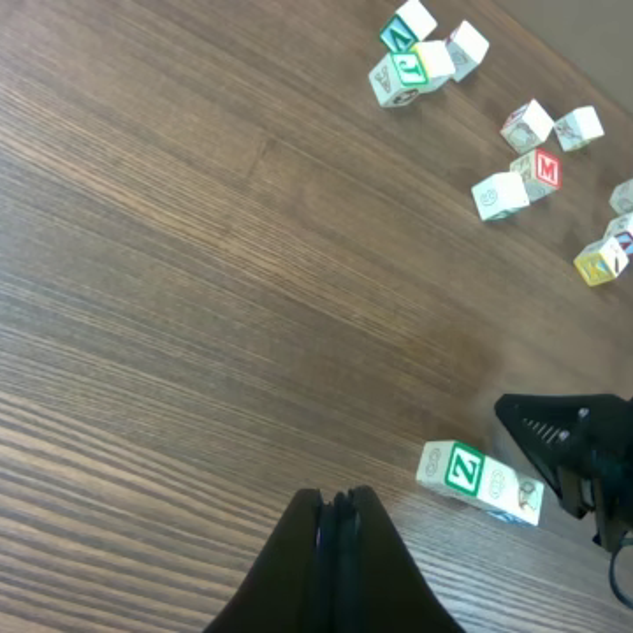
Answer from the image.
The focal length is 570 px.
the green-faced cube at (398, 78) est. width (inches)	1.6
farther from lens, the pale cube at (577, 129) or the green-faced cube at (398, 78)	pale cube
